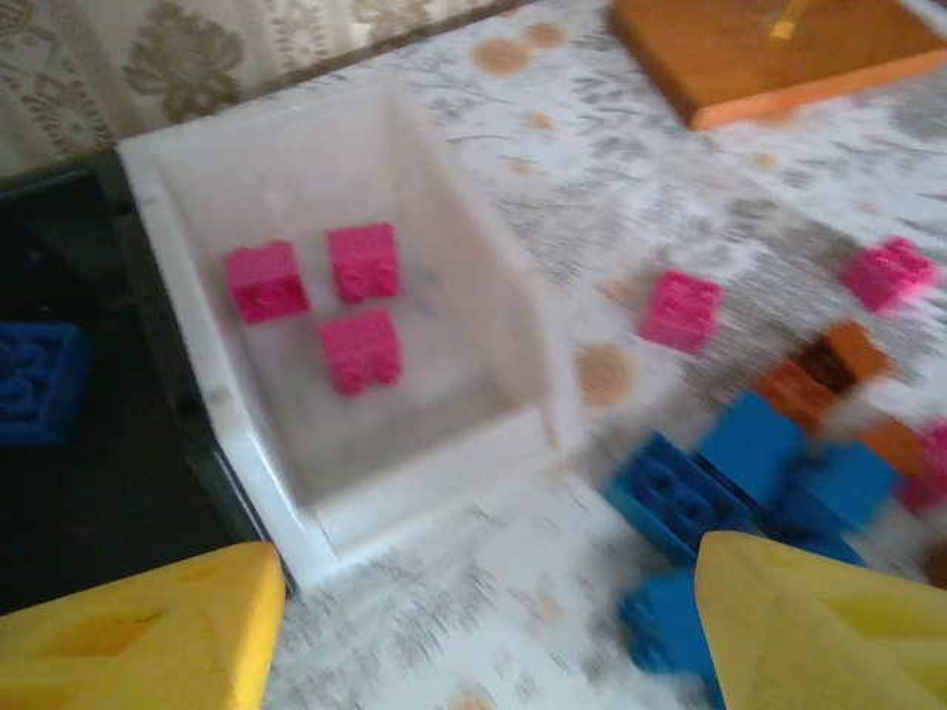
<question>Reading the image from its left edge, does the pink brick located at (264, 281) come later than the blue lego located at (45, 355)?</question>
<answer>yes</answer>
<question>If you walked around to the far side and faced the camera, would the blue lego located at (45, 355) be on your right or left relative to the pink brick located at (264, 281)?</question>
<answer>right</answer>
